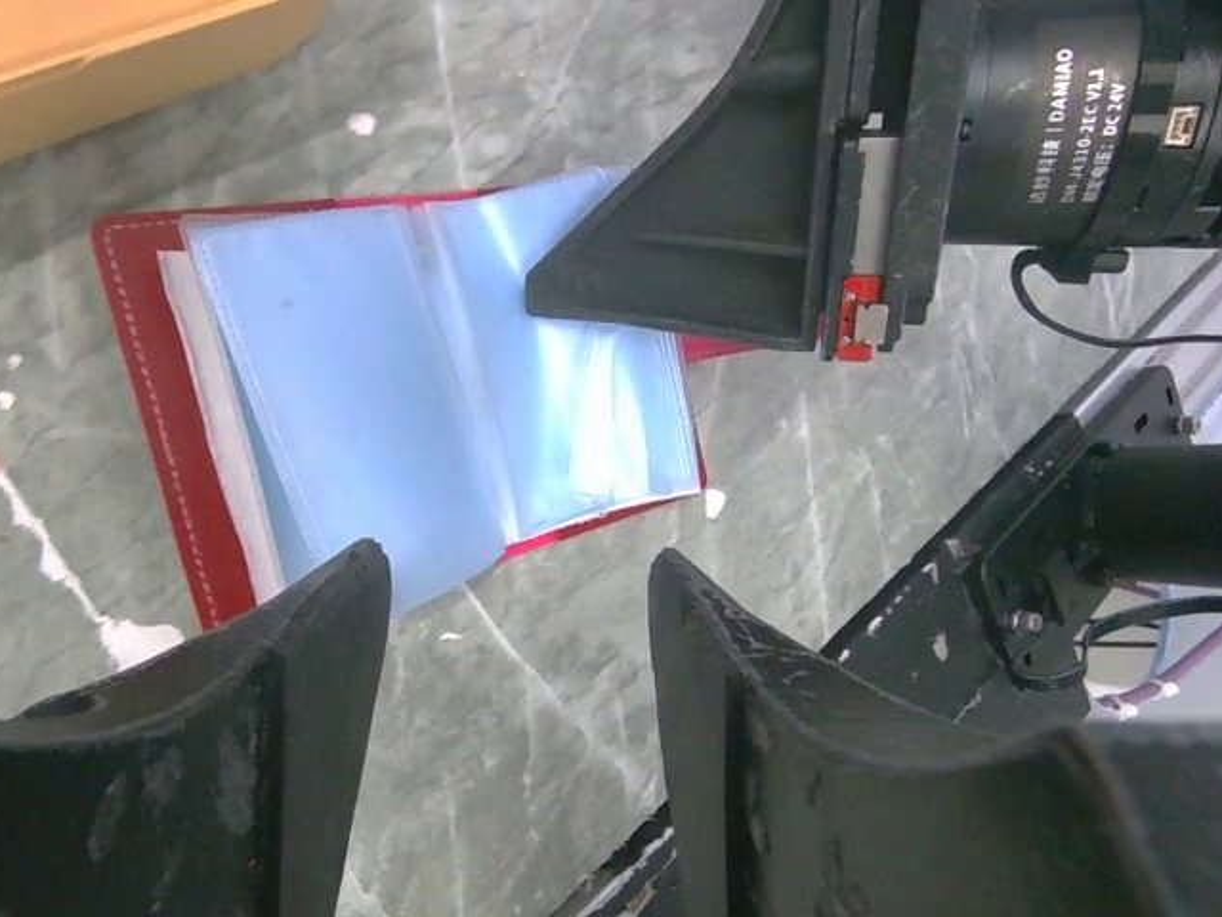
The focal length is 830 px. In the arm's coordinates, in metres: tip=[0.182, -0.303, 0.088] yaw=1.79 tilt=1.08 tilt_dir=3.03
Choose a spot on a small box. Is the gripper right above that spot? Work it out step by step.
Small box: pixel (33, 71)
Going straight down, the gripper lands at: (368, 554)
Error right in the image ≈ -0.081 m
Error up in the image ≈ 0.086 m
Image right, in the arm's axes = (cos(yaw), sin(yaw)) = (cos(1.79), sin(1.79)) = (-0.217, 0.976)
Image up, in the arm's axes = (-sin(yaw), cos(yaw)) = (-0.976, -0.217)
Move = error right × image right + error up × image up = -0.081 × (-0.217, 0.976) + 0.086 × (-0.976, -0.217) = (-0.066, -0.098) m
Target = tip + move = (0.182, -0.303) + (-0.066, -0.098) = (0.116, -0.401) m
Distance to move = √((-0.066)² + (-0.098)²) = 0.118 m
Lined up (within 0.02 m)? 0.118 ≥ 0.02, so no
